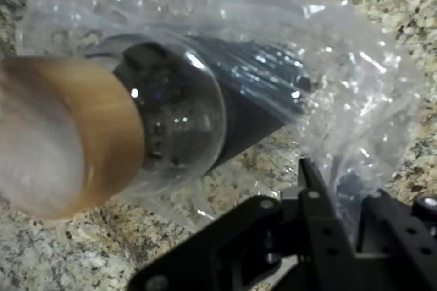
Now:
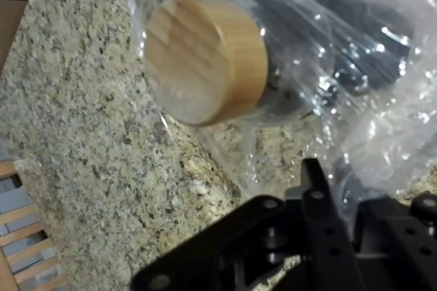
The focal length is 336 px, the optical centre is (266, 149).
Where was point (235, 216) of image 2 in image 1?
on the gripper
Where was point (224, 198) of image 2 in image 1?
[127, 267]
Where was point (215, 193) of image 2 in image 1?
[114, 262]
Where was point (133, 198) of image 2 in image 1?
[9, 283]
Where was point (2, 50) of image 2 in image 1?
out of view
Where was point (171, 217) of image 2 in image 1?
out of view
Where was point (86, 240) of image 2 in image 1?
out of view
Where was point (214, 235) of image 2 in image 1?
on the gripper
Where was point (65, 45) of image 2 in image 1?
out of view
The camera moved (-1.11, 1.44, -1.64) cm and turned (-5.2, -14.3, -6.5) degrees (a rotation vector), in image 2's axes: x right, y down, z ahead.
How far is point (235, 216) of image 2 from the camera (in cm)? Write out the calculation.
Same point in image 1: it moves with the camera, so can't triangulate
Depth ≈ 11.4 cm
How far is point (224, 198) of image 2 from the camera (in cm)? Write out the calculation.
Same point in image 1: (127, 267)
Lens distortion: small
With the camera's turn undone = (127, 267) rotated by (5.2, 14.3, 6.5) degrees = (210, 216)
Shift in y = 216 - 198 = 18 px
Pixels from centre = 216 - 149 = 67 px
Depth = (focal length · move down - pixels from centre · move ahead) / shift = (336 · 1.44 - 67 · (-1.64)) / 18 = (483.84 - (-109.88)) / 18 = 593.72 / 18 = 33.0 cm
